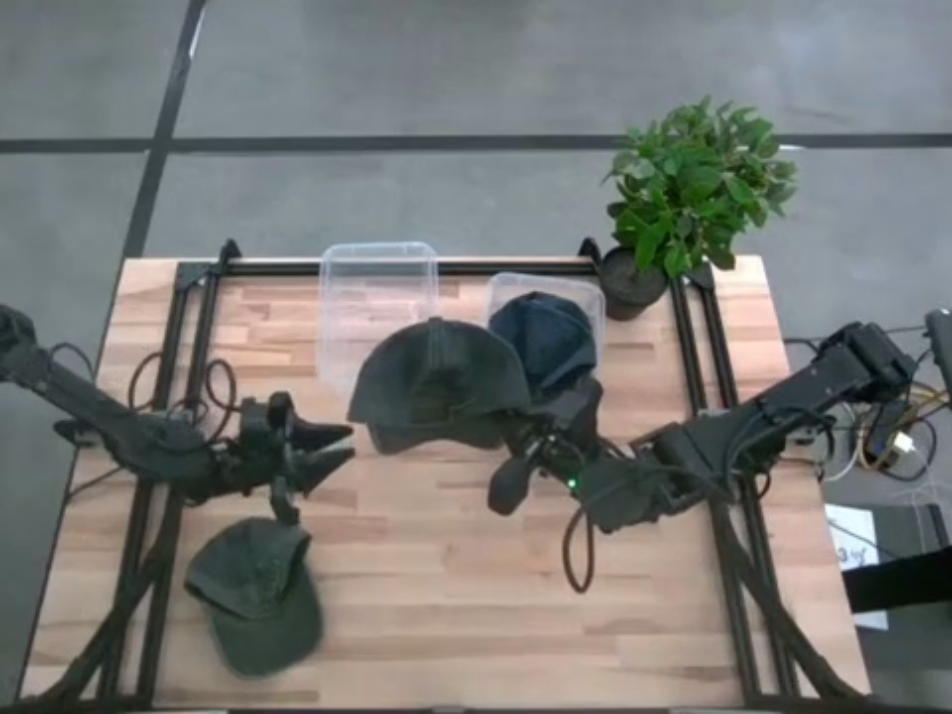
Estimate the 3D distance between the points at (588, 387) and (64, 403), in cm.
60.0
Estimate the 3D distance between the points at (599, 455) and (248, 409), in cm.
39.6
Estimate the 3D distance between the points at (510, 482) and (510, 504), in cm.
3.5
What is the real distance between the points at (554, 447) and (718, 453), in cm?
16.2
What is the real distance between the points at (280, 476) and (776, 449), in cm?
67.4
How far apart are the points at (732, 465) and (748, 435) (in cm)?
3.6
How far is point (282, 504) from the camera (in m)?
0.692
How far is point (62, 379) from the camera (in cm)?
72.5
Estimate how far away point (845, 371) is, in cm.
62.7
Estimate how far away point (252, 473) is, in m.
0.749
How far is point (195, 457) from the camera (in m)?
0.690
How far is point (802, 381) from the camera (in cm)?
63.4
